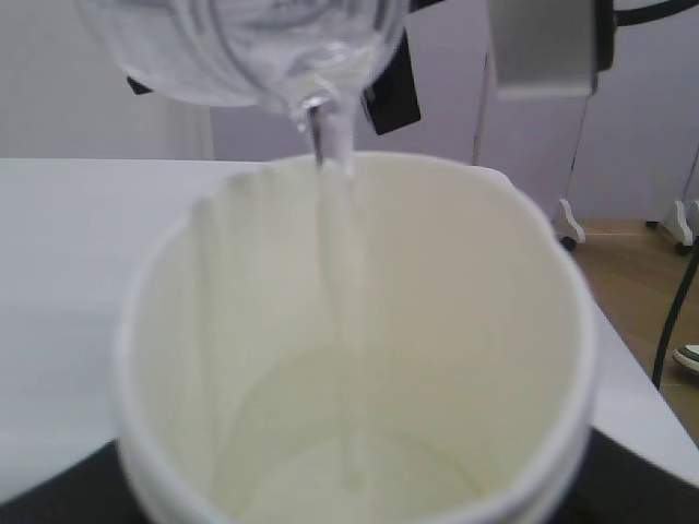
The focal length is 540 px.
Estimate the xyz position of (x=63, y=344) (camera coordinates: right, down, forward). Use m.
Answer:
(-0.138, 0.048, 0.261)

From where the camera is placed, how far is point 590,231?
6.225 feet

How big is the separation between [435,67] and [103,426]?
1.505 m

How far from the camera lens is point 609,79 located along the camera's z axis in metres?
1.643

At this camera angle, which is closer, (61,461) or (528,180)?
(61,461)

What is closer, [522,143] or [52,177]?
[52,177]

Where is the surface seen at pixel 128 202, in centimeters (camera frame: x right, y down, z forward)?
(-17.0, -3.2, 41.4)

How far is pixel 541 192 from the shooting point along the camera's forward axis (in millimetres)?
1802

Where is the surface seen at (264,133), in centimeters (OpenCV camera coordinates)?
(-23.7, -30.9, 150.3)

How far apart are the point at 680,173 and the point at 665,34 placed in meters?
0.474

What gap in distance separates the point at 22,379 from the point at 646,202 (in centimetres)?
201.1

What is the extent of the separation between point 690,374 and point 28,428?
4.820 ft

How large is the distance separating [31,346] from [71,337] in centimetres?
1.7

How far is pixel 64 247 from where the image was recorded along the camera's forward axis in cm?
34.8

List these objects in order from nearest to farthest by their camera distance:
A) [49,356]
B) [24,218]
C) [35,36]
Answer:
1. [49,356]
2. [24,218]
3. [35,36]

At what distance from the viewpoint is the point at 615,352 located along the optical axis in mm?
267

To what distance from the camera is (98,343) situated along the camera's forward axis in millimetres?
262

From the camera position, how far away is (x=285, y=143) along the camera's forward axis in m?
1.525

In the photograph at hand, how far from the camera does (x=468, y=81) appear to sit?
1584 millimetres

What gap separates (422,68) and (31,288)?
1.411m

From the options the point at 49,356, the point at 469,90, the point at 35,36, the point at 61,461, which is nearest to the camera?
the point at 61,461

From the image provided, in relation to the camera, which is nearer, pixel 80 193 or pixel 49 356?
pixel 49 356

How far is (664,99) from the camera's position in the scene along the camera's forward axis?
1690 millimetres
